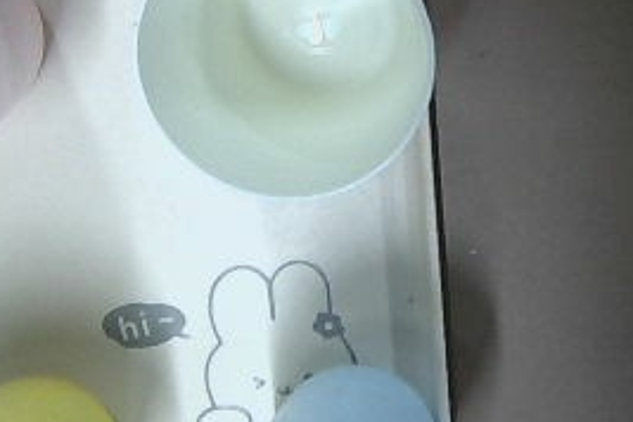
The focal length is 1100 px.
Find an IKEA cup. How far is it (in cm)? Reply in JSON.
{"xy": [283, 29], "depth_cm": 36.4}
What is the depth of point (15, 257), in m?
0.38
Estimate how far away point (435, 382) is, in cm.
38.5
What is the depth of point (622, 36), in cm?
36.9
